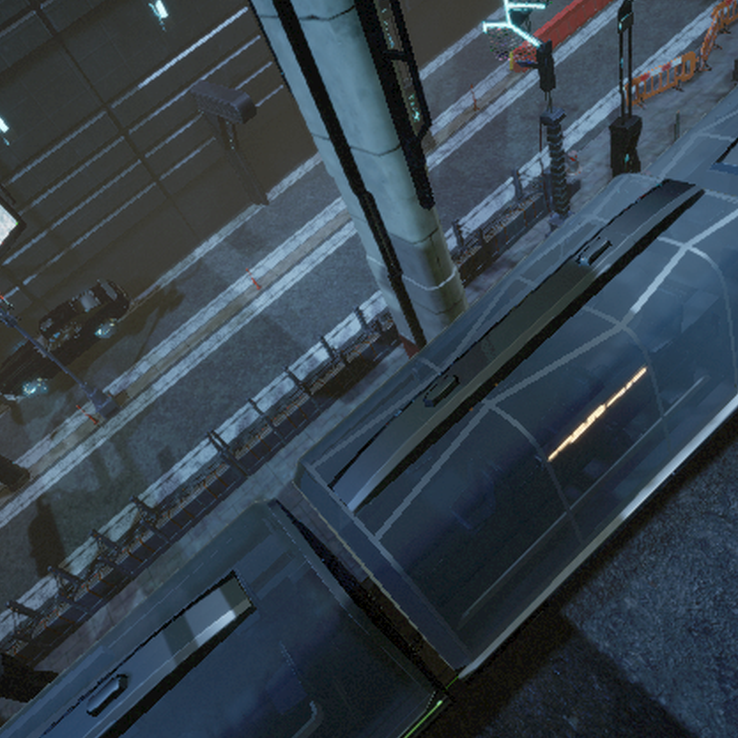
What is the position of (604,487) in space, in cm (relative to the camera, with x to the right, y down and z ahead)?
(369, 188, 973)

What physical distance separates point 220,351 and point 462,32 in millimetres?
18046

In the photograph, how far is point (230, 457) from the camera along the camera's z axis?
43.4 ft

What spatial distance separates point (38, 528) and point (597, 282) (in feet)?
50.7

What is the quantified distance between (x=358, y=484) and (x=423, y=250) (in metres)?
4.73

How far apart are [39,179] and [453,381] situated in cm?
1633

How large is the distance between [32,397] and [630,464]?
56.0ft

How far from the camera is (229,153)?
2010 cm

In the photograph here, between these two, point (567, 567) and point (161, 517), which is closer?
point (567, 567)

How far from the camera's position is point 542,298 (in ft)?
24.9

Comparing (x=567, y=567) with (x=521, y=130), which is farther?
(x=521, y=130)

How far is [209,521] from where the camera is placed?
44.4 feet

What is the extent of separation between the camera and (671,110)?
56.3ft

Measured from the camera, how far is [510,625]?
8.53m

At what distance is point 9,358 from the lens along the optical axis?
18334 mm

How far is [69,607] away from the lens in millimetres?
12390

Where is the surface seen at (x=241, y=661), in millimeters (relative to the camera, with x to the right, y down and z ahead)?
(-1847, 4125, 7999)

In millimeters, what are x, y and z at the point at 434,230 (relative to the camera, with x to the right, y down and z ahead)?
(1061, -2383, 9845)

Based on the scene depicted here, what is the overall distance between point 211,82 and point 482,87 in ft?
32.8

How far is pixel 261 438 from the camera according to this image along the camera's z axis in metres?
13.6

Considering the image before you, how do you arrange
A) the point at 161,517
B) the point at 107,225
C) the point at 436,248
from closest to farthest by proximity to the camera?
the point at 436,248 → the point at 161,517 → the point at 107,225

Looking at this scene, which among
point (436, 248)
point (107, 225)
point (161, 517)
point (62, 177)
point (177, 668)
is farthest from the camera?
point (107, 225)

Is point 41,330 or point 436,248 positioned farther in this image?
point 41,330
